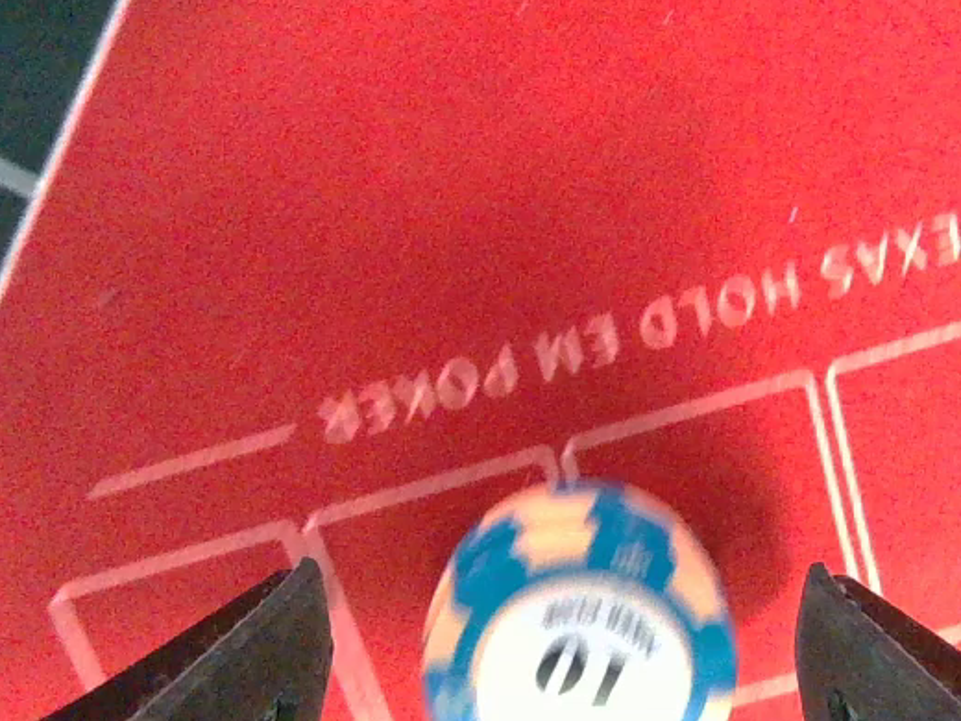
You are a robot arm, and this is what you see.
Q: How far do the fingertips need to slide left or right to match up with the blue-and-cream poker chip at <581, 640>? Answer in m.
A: Right: 0.002 m
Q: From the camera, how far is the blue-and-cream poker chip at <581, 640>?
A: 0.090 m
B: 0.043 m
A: A
